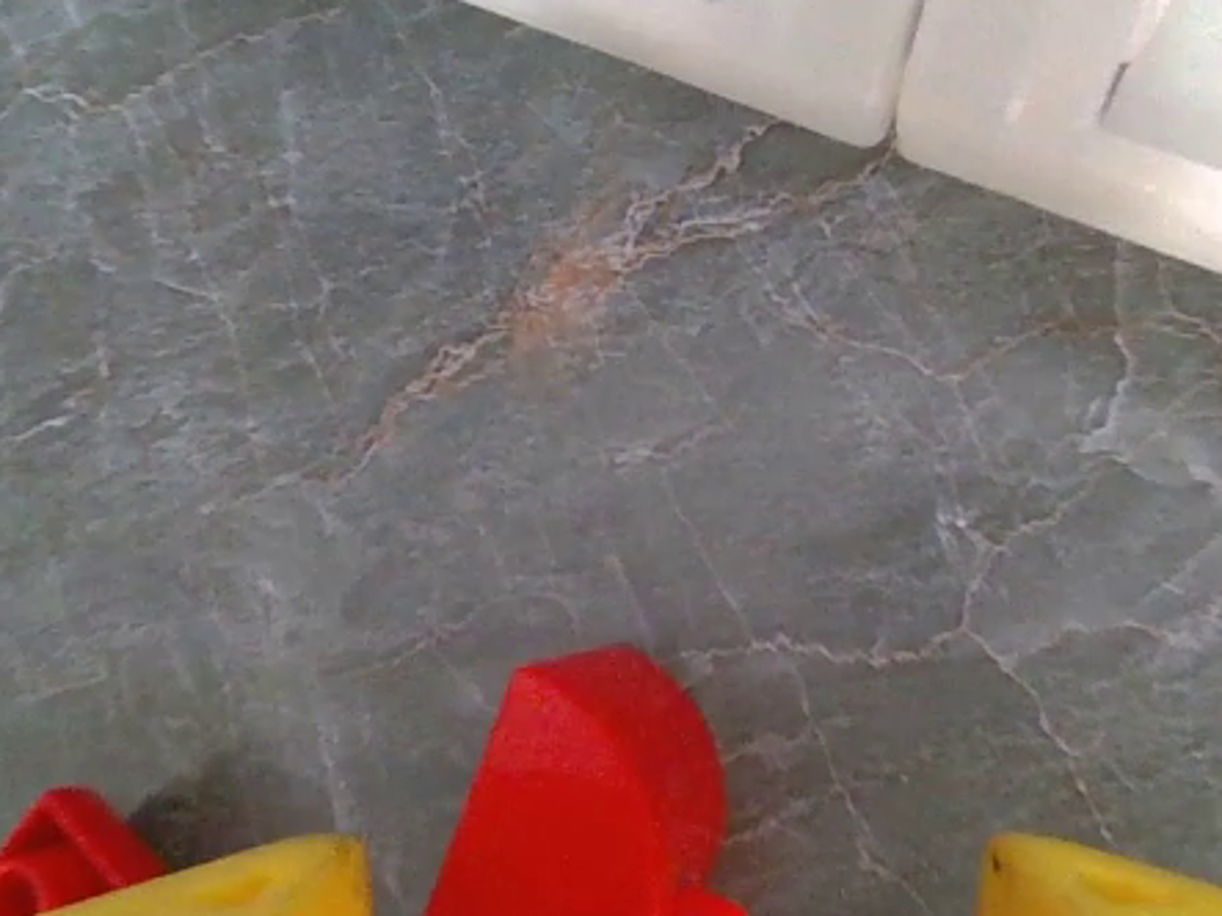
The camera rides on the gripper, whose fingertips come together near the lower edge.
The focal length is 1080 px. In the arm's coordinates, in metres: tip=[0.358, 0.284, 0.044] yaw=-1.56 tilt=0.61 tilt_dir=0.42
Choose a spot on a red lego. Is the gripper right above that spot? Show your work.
Red lego: pixel (564, 892)
Going straight down, the gripper lands at: (674, 887)
Offset right in the picture: about -0.007 m
Offset up in the picture: about 0.001 m
Picture right, in the arm's axes = (cos(yaw), sin(yaw)) = (cos(-1.56), sin(-1.56)) = (0.011, -1.000)
Picture up, in the arm's axes = (-sin(yaw), cos(yaw)) = (1.000, 0.011)
Move = offset right * picture right + offset up * picture up = -0.007 * (0.011, -1.000) + 0.001 * (1.000, 0.011) = (0.001, 0.007) m
New position = tip + move = (0.358, 0.284) + (0.001, 0.007) = (0.359, 0.291) m
Length of the move = sqrt(0.001^2 + 0.007^2) = 0.007 m
Lined up (within 0.02 m)? 0.007 < 0.02, so yes
